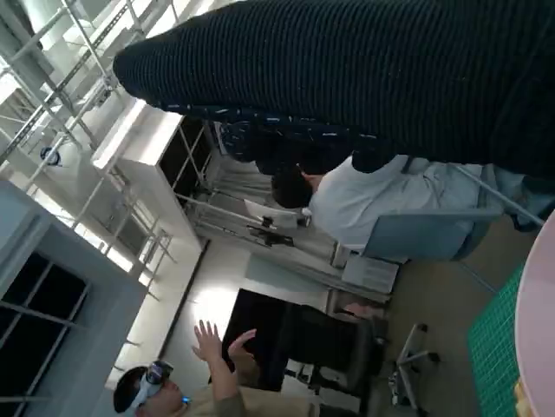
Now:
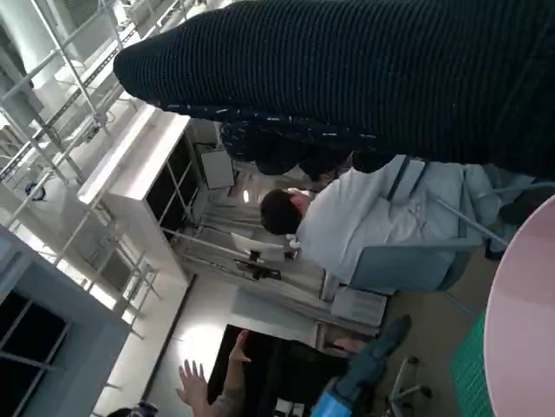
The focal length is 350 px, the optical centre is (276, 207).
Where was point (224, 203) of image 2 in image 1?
[236, 170]
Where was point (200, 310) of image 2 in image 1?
[214, 274]
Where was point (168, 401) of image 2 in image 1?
[184, 359]
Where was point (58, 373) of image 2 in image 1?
[81, 330]
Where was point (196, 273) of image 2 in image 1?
[209, 238]
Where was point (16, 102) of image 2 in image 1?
[25, 63]
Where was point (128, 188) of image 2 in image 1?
[141, 153]
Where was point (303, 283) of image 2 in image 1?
[315, 250]
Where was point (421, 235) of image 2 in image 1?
[438, 204]
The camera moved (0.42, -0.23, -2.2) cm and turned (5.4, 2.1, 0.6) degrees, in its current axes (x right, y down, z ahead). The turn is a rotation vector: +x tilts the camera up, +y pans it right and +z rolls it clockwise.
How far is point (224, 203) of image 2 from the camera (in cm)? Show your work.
Match in image 1: (236, 170)
Lens distortion: small
With the camera's turn undone = (236, 170) rotated by (-5.4, -2.1, -0.6) degrees = (223, 204)
Shift in x = 223 - 224 = -1 px, too small to triangulate
Depth by eye: about 557.8 cm
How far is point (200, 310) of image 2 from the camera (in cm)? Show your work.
Match in image 1: (214, 274)
Lens distortion: small
With the camera's turn undone = (214, 274) rotated by (-5.4, -2.1, -0.6) degrees = (200, 310)
Shift in x = 200 - 200 = 0 px, too small to triangulate
Depth by eye: about 458.8 cm
